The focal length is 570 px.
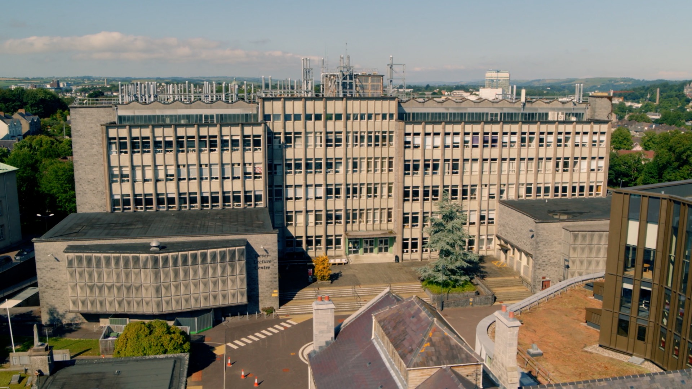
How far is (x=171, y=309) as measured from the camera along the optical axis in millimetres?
50438

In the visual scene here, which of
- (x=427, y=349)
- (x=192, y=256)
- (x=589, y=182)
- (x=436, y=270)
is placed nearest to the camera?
(x=427, y=349)

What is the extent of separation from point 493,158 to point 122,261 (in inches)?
1670

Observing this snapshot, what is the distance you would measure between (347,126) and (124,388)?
43.1 metres

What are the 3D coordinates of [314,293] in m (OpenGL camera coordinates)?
(-3.17, -10.10, -58.25)

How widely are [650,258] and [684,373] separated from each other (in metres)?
12.1

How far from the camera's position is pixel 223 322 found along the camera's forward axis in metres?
53.7

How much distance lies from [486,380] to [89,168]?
49.7m

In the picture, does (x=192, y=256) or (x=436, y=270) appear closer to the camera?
(x=192, y=256)

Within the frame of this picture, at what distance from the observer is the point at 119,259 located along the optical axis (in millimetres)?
49406

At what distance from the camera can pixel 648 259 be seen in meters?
36.0

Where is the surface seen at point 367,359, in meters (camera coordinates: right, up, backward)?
(1.16, -8.80, -30.47)

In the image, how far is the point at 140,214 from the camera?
59844 millimetres

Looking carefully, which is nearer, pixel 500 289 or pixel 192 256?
pixel 192 256

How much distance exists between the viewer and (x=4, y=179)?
75.0 metres

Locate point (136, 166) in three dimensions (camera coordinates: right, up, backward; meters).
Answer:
(-22.00, 2.97, -60.19)

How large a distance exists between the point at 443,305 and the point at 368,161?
19622 millimetres

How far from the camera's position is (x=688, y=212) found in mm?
32875

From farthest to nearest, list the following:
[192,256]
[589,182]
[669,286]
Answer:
[589,182] → [192,256] → [669,286]

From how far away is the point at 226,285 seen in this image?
51.9 m

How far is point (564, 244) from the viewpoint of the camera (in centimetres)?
5919

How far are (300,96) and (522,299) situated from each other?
1298 inches

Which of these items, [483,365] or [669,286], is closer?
[483,365]
